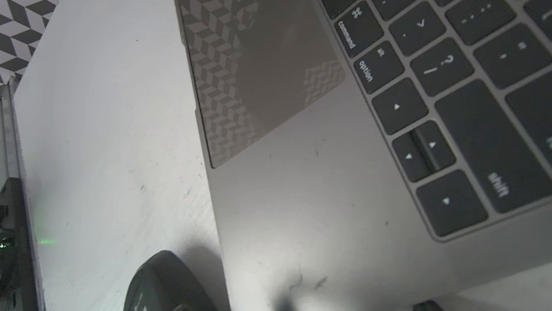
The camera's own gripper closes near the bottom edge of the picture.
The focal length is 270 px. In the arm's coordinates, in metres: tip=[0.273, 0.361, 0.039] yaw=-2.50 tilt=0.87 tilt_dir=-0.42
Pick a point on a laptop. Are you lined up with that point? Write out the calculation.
Laptop: pixel (420, 48)
Where the gripper would land, going straight down: (297, 299)
Offset right in the picture: about 0.054 m
Offset up in the picture: about 0.087 m
Picture right, in the arm's axes = (cos(yaw), sin(yaw)) = (cos(-2.50), sin(-2.50)) = (-0.801, -0.598)
Picture up, in the arm's axes = (-sin(yaw), cos(yaw)) = (0.598, -0.801)
Move = offset right * picture right + offset up * picture up = 0.054 * (-0.801, -0.598) + 0.087 * (0.598, -0.801) = (0.009, -0.102) m
New position = tip + move = (0.273, 0.361) + (0.009, -0.102) = (0.282, 0.259) m
Length of the move = sqrt(0.009^2 + (-0.102)^2) = 0.102 m
Lined up (within 0.02 m)? 0.102 >= 0.02, so no
